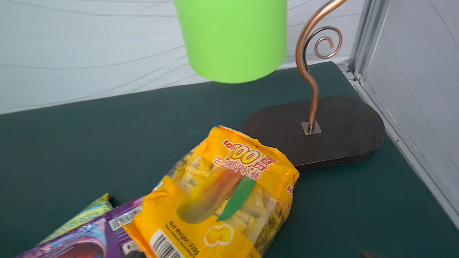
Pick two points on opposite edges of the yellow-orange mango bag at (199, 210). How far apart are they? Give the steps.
Physical size ≈ 14.0 cm
Edges: (160, 183), (262, 254)
Size in pixels = √((262 - 160)² + (254 - 183)²) = 124 px
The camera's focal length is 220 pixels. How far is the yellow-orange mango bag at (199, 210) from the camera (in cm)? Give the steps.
Depth = focal length × physical size / size in pixels = 220 × 14.0 / 124 = 24.8 cm
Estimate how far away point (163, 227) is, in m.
0.228
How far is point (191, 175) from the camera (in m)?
0.273
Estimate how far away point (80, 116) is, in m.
0.442
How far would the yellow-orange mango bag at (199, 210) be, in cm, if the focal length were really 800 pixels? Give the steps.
Depth = focal length × physical size / size in pixels = 800 × 14.0 / 124 = 90.3 cm
